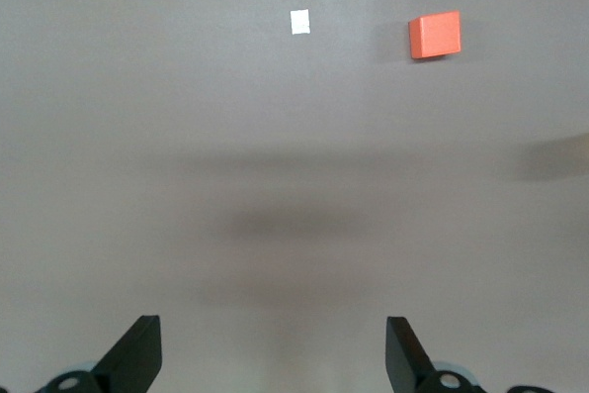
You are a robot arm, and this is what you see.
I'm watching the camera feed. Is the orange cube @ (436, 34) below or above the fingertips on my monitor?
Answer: Above.
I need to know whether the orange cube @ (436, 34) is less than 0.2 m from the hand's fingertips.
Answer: Nope.
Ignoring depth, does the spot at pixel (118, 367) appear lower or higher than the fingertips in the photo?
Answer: Lower.
